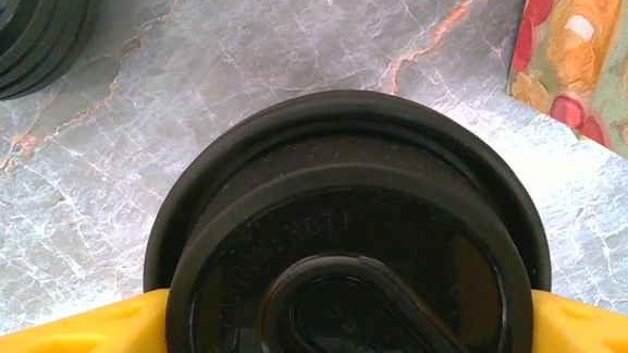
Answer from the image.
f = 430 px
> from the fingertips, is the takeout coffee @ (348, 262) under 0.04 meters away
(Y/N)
Y.
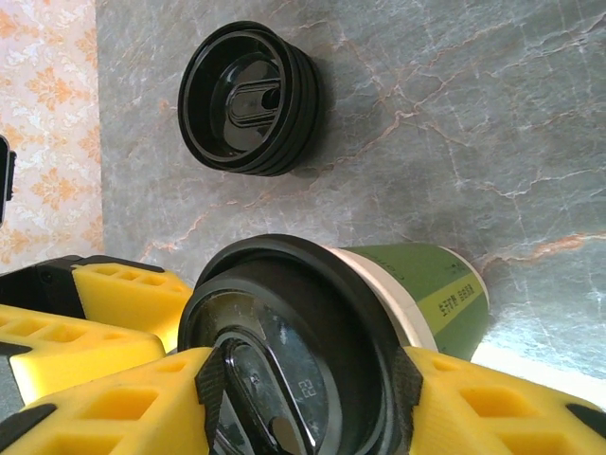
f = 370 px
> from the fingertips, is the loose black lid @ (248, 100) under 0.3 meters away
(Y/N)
Y.
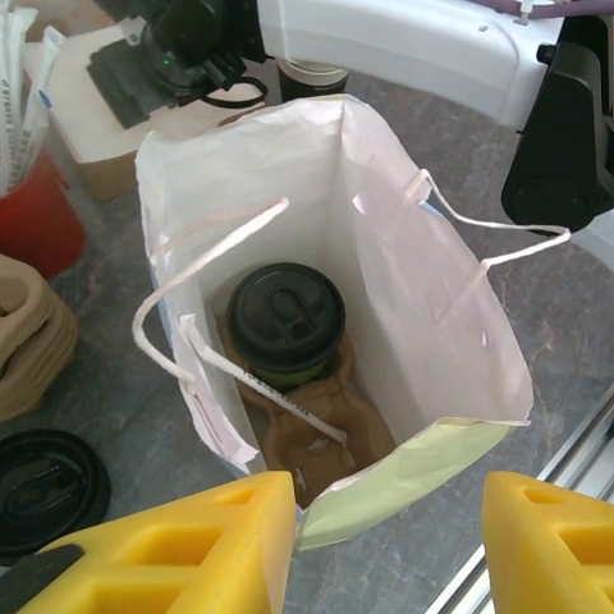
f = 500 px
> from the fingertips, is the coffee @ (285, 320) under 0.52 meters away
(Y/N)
Y.
